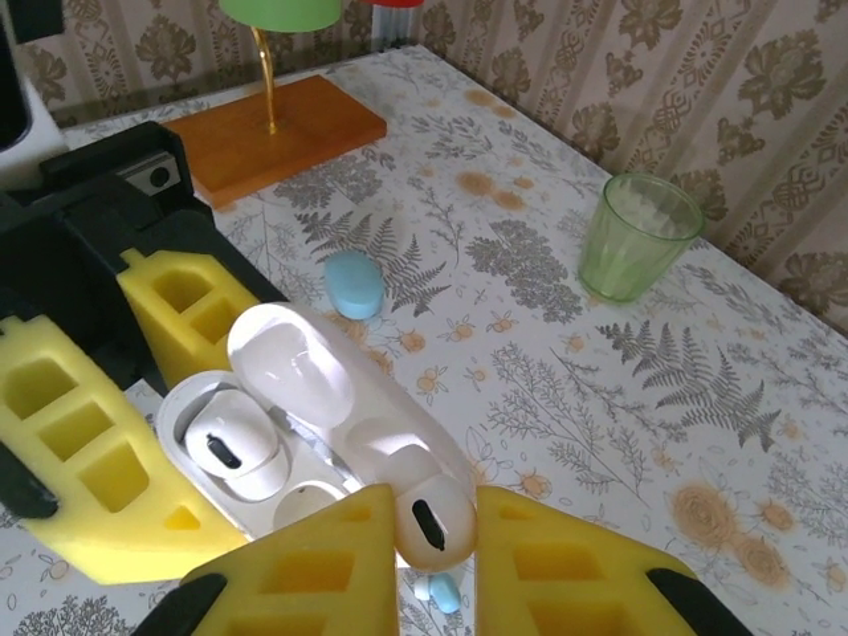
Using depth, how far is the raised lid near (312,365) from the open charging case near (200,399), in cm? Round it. 2 centimeters
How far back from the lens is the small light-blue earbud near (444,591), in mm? 288 millimeters
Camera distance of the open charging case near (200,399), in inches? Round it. 4 inches
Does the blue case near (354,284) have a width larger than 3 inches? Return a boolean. false
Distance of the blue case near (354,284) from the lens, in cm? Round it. 40 centimeters
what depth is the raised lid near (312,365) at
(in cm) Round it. 10 centimeters
